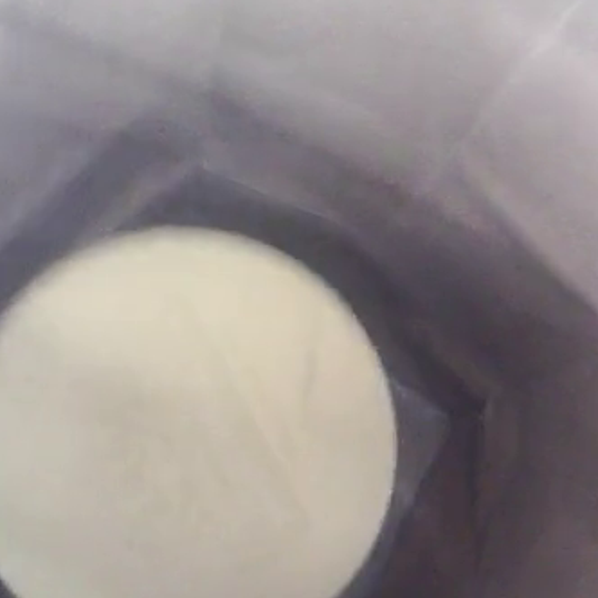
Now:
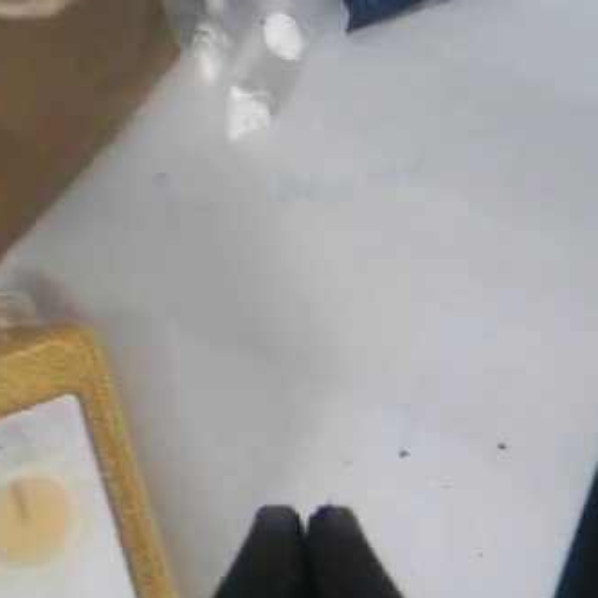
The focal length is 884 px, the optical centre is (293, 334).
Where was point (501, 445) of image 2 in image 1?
out of view
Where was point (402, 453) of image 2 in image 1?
out of view
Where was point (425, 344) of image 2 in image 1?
out of view
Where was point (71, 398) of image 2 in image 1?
out of view
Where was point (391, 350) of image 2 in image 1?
out of view
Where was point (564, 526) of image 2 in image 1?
out of view
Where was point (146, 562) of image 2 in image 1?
out of view
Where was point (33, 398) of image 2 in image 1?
out of view
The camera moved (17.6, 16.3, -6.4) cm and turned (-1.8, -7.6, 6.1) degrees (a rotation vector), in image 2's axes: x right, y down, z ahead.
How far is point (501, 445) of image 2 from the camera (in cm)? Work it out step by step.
Same point in image 1: out of view, so can't triangulate
Depth by eye ≈ 37.4 cm
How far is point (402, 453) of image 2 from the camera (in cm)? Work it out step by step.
Same point in image 1: out of view, so can't triangulate
Depth by eye ≈ 37.1 cm
